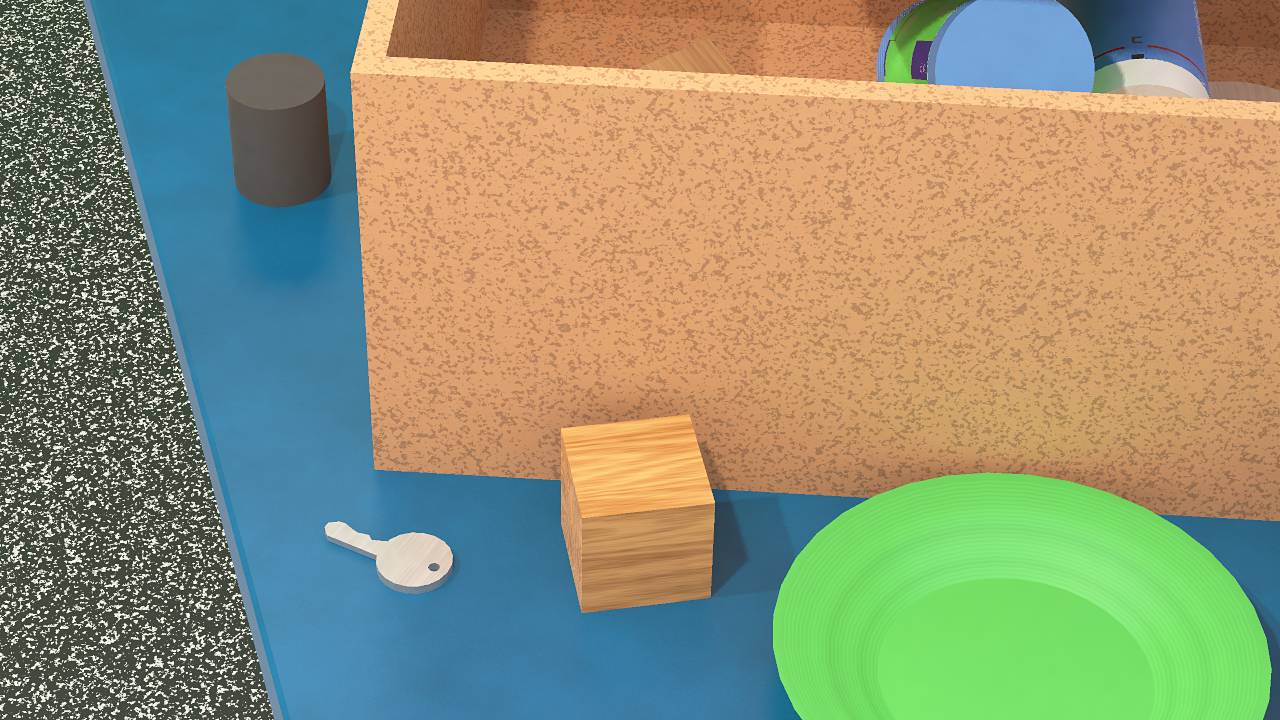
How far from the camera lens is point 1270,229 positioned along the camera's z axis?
900mm

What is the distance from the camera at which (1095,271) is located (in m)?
0.916

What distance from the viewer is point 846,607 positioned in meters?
0.932

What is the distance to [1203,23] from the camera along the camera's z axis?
1194 millimetres

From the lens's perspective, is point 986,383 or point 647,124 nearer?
point 647,124

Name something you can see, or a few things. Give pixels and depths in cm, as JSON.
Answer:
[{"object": "cylinder", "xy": [279, 129], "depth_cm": 108.4}, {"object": "key", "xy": [400, 557], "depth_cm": 95.7}]

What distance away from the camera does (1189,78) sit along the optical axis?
103.8cm

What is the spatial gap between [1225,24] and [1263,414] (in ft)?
0.961

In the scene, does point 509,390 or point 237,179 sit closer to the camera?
point 509,390

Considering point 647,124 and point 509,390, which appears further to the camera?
point 509,390

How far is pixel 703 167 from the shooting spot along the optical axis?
899 millimetres

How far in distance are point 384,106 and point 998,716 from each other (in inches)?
10.91

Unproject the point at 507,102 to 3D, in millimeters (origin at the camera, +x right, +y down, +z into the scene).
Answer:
(-42, -81, 888)

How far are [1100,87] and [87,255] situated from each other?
1326 millimetres

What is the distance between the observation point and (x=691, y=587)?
944mm

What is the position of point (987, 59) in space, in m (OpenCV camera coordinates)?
(0.122, -0.105, 0.987)

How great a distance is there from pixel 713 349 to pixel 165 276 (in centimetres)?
24.5

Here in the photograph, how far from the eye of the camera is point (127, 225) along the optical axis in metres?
2.245
